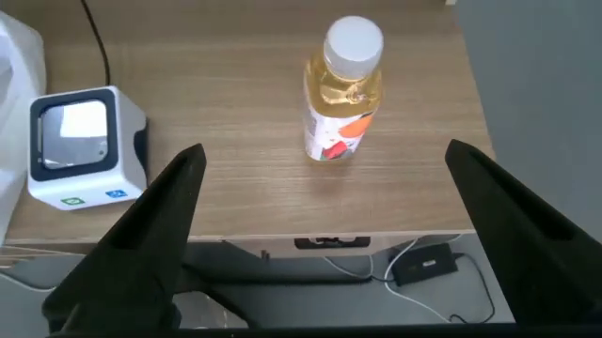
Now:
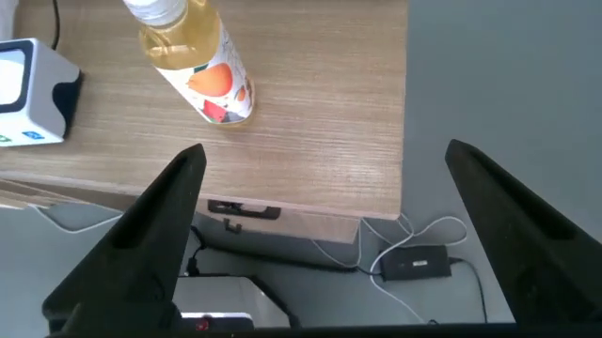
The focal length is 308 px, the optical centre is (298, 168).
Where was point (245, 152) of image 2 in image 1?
[355, 187]
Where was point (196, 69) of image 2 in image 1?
[362, 116]
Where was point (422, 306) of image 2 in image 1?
[436, 303]
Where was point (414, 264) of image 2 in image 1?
[424, 264]
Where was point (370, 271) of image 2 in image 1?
[384, 278]
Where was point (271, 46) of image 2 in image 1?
hidden
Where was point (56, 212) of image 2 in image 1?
[22, 271]
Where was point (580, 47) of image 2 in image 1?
[523, 56]
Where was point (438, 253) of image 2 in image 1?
[444, 251]
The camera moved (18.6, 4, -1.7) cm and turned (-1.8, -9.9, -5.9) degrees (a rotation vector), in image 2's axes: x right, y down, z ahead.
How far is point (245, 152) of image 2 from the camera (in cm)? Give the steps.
Match in image 1: (355, 187)
Lens distortion: small
With the camera's turn undone = (355, 187) rotated by (1.8, 9.9, 5.9) degrees = (410, 187)
Shift in x = 410 - 245 = 165 px
Pixels from centre = 410 - 298 = 112 px
Depth = (focal length * move right - pixels from centre * move ahead) / shift = (308 * 18.6 - 112 * (-1.7)) / 165 = (5728.8 - (-190.4)) / 165 = 5919.2 / 165 = 35.9 cm
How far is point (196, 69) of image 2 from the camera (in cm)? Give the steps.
Match in image 1: (362, 116)
Lens distortion: small
With the camera's turn undone = (362, 116) rotated by (1.8, 9.9, 5.9) degrees = (427, 113)
Shift in x = 427 - 196 = 231 px
Pixels from centre = 427 - 298 = 129 px
Depth = (focal length * move right - pixels from centre * move ahead) / shift = (308 * 18.6 - 129 * (-1.7)) / 231 = (5728.8 - (-219.3)) / 231 = 5948.1 / 231 = 25.7 cm
